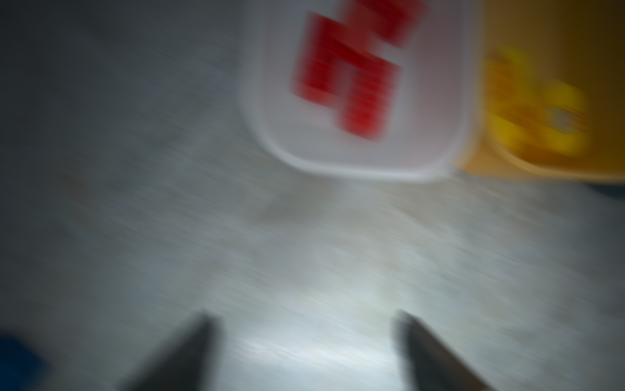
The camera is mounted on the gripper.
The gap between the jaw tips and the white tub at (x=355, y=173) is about 3.5 in.
